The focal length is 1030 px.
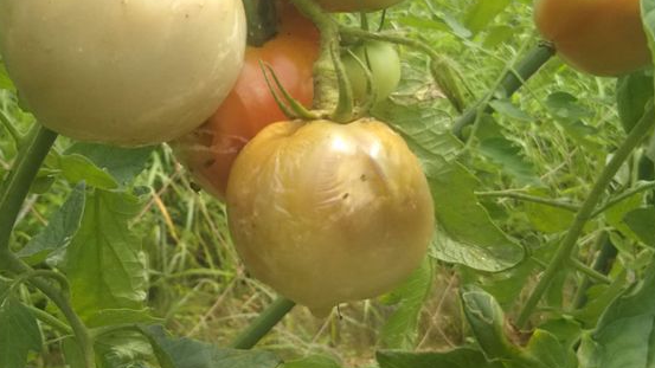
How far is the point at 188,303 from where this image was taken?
1.91 metres

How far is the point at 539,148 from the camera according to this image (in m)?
2.01

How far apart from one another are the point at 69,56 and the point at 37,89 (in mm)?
21

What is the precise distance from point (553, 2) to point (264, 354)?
1.15 ft

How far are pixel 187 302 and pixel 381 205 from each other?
1.55 meters

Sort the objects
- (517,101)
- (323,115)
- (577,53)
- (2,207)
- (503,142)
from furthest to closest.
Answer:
(517,101), (503,142), (577,53), (2,207), (323,115)

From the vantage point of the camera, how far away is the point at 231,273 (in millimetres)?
1892

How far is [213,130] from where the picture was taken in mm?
443

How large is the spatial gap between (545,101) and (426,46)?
0.53 meters

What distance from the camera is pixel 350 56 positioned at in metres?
0.45

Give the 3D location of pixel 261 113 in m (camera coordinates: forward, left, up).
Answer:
(0.43, 0.03, 0.03)

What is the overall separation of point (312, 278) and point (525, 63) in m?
0.52

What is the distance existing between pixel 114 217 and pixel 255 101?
8.9 inches

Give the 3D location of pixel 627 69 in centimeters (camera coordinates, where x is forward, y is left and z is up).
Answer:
(71, -20, 8)

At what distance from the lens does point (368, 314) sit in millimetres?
1910

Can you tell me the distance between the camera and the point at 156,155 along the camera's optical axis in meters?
1.96

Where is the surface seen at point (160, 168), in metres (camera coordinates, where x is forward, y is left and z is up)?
(2.04, 0.33, 0.03)

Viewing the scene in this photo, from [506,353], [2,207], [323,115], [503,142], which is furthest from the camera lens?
[503,142]

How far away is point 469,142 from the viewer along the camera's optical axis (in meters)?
0.88

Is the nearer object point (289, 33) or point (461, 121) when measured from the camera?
point (289, 33)

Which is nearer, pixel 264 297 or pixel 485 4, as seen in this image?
pixel 485 4

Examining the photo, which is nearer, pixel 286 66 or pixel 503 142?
pixel 286 66

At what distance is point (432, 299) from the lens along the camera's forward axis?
1.86 m
